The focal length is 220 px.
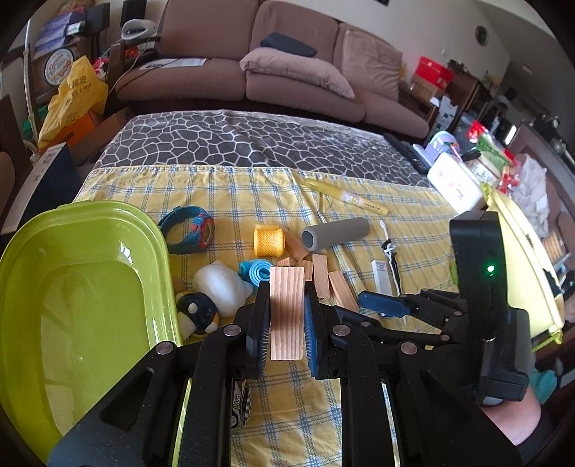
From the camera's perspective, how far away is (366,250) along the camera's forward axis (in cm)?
28.2

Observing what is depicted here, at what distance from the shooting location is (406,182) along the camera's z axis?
45.9cm

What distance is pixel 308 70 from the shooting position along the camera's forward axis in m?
0.782

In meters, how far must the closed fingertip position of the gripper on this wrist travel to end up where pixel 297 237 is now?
0.134

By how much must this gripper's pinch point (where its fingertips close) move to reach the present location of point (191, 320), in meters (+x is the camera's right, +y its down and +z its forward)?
(-0.070, 0.031, 0.014)

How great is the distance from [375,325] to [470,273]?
8.8cm

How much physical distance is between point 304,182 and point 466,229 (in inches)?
10.22

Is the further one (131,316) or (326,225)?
(326,225)

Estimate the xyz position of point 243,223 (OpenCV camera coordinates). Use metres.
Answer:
(-0.049, -0.009, 0.256)

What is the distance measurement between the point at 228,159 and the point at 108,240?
22.4 cm

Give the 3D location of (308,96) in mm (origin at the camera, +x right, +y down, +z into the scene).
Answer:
(103, -607, 865)

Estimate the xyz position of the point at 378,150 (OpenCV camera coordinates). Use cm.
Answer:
(24.6, -21.5, 52.7)

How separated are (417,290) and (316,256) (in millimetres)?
158

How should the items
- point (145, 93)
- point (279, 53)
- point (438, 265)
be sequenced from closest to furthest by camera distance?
1. point (438, 265)
2. point (145, 93)
3. point (279, 53)

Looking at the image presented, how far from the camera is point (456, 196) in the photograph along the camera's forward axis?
0.437 m

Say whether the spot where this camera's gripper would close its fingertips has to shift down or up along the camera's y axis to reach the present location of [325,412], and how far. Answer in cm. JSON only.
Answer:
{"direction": "down", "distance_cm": 12.2}

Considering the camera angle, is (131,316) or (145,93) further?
(145,93)

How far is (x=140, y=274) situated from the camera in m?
0.174

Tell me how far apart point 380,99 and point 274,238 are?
1407 millimetres

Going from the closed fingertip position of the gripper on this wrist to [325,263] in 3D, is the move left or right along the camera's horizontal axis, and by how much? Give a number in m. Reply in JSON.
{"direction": "right", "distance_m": 0.043}

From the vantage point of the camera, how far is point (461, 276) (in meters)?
0.089

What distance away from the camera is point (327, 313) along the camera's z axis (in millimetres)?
92

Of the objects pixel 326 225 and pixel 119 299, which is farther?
pixel 326 225

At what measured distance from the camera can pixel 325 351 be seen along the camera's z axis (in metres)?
0.072

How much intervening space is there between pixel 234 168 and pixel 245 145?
0.069 metres

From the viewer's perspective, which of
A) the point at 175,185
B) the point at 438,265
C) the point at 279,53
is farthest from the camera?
the point at 279,53

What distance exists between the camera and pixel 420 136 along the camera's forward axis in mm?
1227
